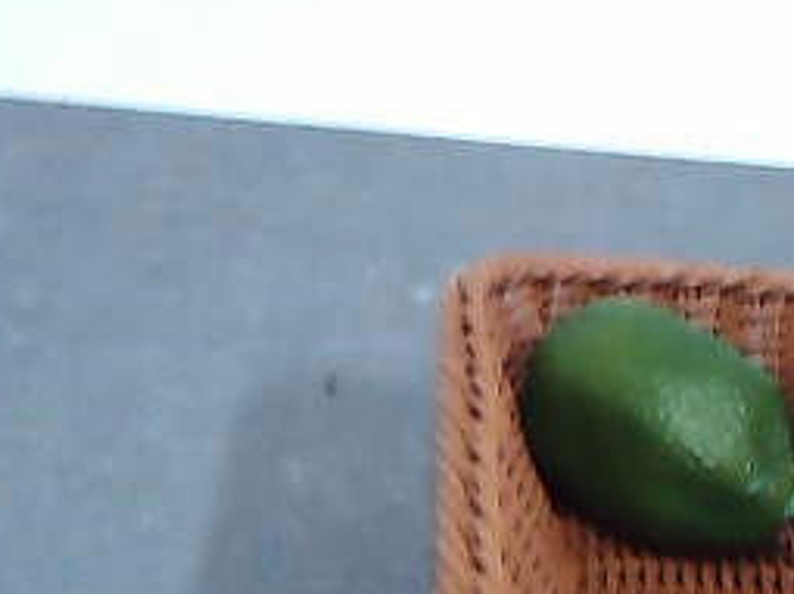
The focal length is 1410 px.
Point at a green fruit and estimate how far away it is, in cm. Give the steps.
Location: (655, 427)
Opposite edges: (612, 526), (722, 342)
Apparent size = √((722 − 612)² + (526 − 342)²) = 214 px
Actual size ≈ 5.6 cm
Depth = focal length × actual size ÷ apparent size = 1410 × 5.6 ÷ 214 = 36.9 cm
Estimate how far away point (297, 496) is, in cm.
40.5
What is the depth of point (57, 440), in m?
0.416
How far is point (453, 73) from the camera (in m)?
0.696
